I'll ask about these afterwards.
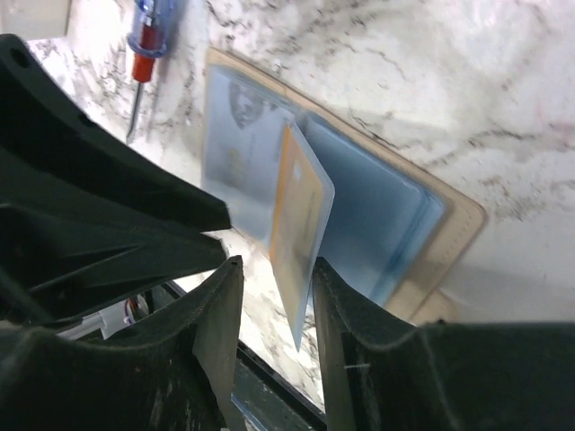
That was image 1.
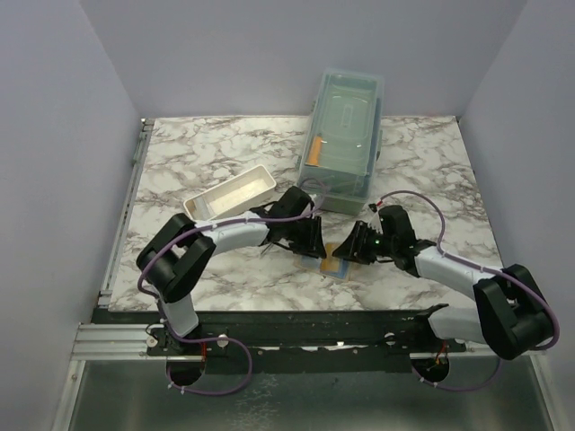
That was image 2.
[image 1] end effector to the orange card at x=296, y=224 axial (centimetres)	1.6
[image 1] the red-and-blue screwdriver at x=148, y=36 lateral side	left
